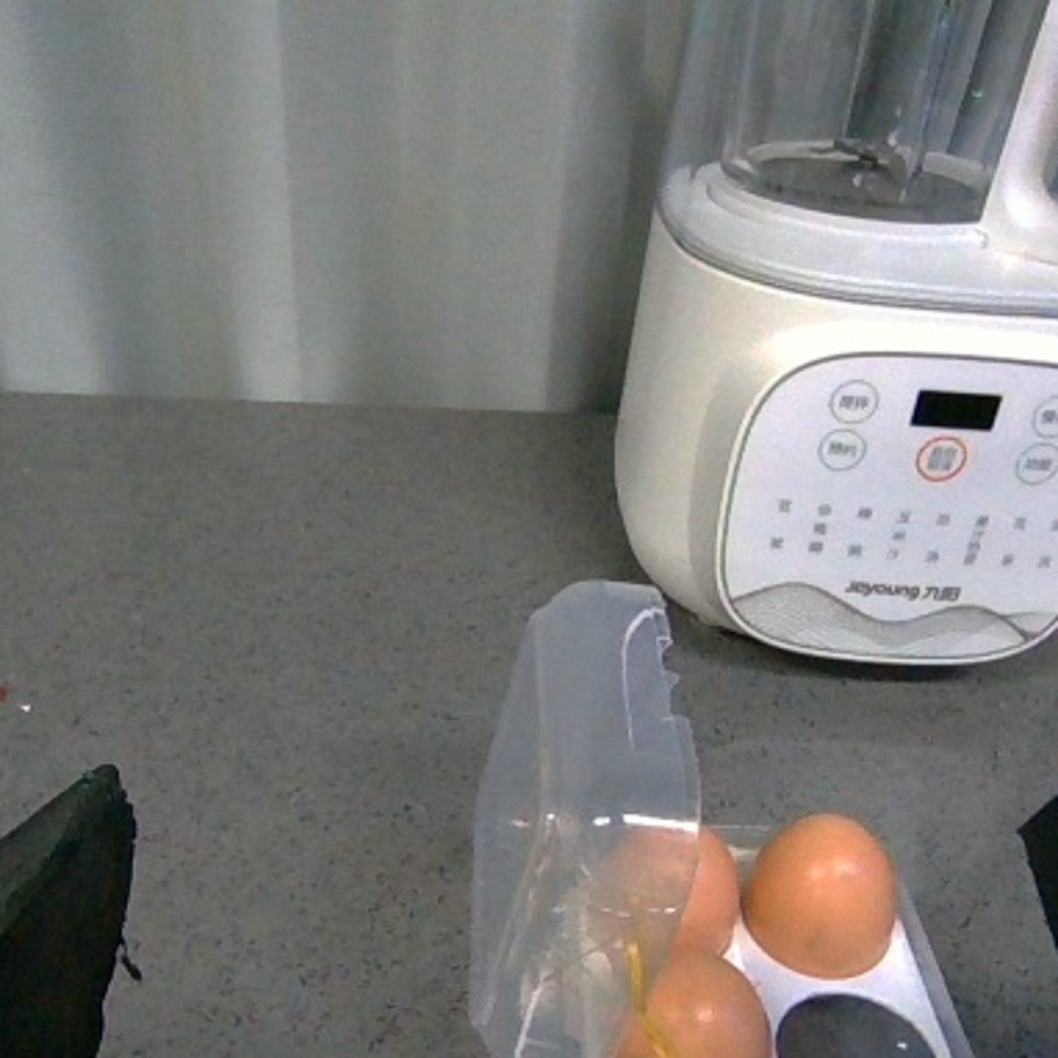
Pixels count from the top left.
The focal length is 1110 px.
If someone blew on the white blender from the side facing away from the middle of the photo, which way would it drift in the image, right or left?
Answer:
left
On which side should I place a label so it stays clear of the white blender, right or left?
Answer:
left
